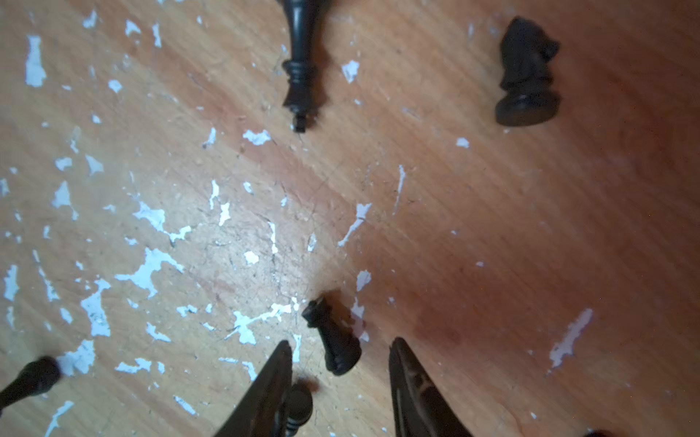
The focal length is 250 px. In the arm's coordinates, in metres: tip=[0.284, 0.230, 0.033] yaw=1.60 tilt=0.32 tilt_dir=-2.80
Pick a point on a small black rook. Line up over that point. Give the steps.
Small black rook: at (333, 341)
Where the gripper would land: (346, 336)
Error right in the image ≈ -0.005 m
Error up in the image ≈ -0.001 m
Image right, in the arm's axes = (cos(yaw), sin(yaw)) = (cos(1.60), sin(1.60)) = (-0.029, 1.000)
Image up, in the arm's axes = (-sin(yaw), cos(yaw)) = (-1.000, -0.029)
Move = error right · image right + error up · image up = -0.005 · (-0.029, 1.000) + (-0.001) · (-1.000, -0.029) = (0.001, -0.005) m
Goal = tip + move = (0.284, 0.230) + (0.001, -0.005) = (0.285, 0.225) m
Distance to move = √(0.001² + (-0.005)²) = 0.005 m
Already lined up (within 0.02 m)? 0.005 < 0.02, so yes
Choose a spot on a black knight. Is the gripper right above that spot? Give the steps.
Black knight: at (528, 76)
Where the gripper would land: (346, 336)
Error right in the image ≈ 0.060 m
Error up in the image ≈ 0.094 m
Image right, in the arm's axes = (cos(yaw), sin(yaw)) = (cos(1.60), sin(1.60)) = (-0.029, 1.000)
Image up, in the arm's axes = (-sin(yaw), cos(yaw)) = (-1.000, -0.029)
Move = error right · image right + error up · image up = 0.060 · (-0.029, 1.000) + 0.094 · (-1.000, -0.029) = (-0.096, 0.057) m
Goal = tip + move = (0.284, 0.230) + (-0.096, 0.057) = (0.188, 0.287) m
Distance to move = √((-0.096)² + 0.057²) = 0.112 m
Lined up (within 0.02 m)? 0.112 ≥ 0.02, so no
